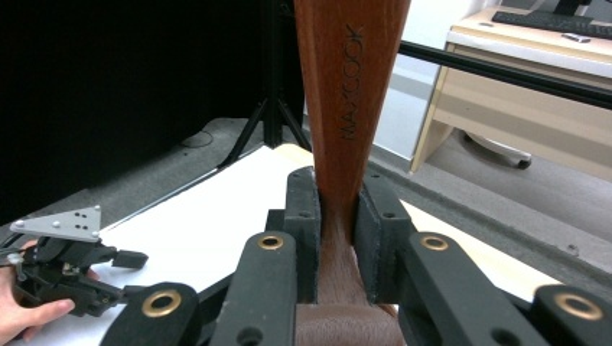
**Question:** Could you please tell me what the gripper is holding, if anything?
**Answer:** The gripper is holding a brown wooden utensil between its black jaws.

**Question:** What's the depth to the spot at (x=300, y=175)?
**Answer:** roughly 0.11 m

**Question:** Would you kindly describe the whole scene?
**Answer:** A black gripper holds a brown wooden utensil upright above a white surface. On the left, a hand holds another black device with a grey metal plate, in front of a dark backdrop. A light wood desk with a keyboard on it stands in the background on the right, on a grey floor.

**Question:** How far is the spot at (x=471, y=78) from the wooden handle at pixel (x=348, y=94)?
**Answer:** roughly 1.52 m

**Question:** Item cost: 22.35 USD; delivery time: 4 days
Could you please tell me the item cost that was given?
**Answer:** 22.35 USD

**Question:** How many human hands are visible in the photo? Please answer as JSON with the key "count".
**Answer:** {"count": 1}

